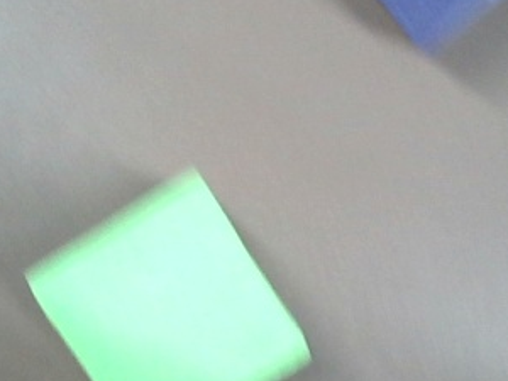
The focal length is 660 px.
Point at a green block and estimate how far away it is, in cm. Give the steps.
Position in the image: (158, 297)
Endpoints: (84, 370), (253, 260)
Span in the image = √((253 - 84)² + (370 - 260)²) = 202 px
True span ≈ 5.6 cm
Depth = focal length × true span / span in the image = 660 × 5.6 / 202 = 18.3 cm
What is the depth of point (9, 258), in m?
0.243
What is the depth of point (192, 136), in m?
0.248
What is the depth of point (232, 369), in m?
0.186
